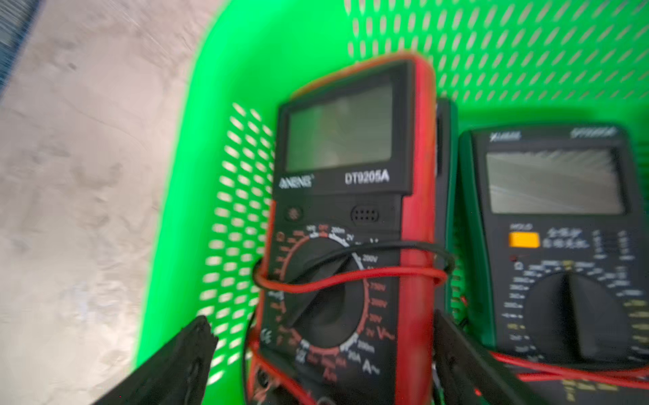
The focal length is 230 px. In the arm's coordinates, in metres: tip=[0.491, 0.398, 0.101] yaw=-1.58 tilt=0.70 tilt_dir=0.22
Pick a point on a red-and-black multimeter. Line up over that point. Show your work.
Red-and-black multimeter: pixel (336, 210)
Where the gripper would land: (323, 327)
Offset right in the image ~ 0.007 m
Offset up in the image ~ 0.048 m
Image right, in the arm's axes = (cos(yaw), sin(yaw)) = (cos(-1.58), sin(-1.58)) = (-0.009, -1.000)
Image up, in the arm's axes = (-sin(yaw), cos(yaw)) = (1.000, -0.009)
Move = offset right * image right + offset up * image up = 0.007 * (-0.009, -1.000) + 0.048 * (1.000, -0.009) = (0.048, -0.007) m
Target = tip + move = (0.491, 0.398) + (0.048, -0.007) = (0.539, 0.391) m
Length of the move = sqrt(0.048**2 + (-0.007)**2) = 0.049 m
Already lined up (within 0.02 m)? 0.049 >= 0.02, so no
